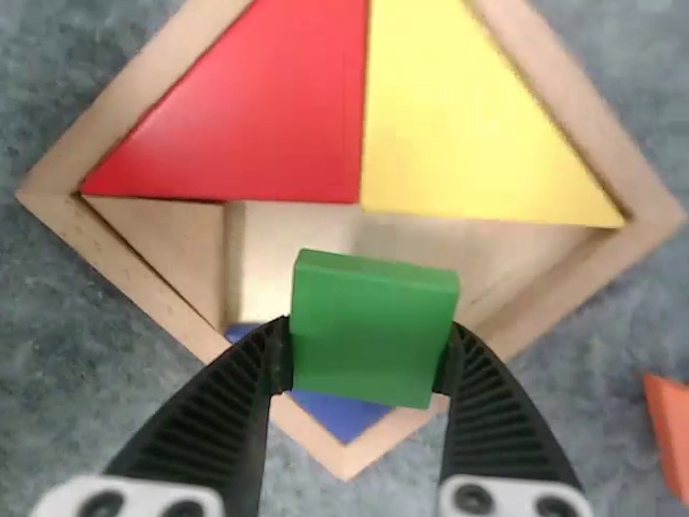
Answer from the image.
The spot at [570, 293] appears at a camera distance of 13.4 cm.
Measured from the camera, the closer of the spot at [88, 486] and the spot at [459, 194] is the spot at [88, 486].
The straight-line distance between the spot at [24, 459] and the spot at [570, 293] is 17.3 cm.
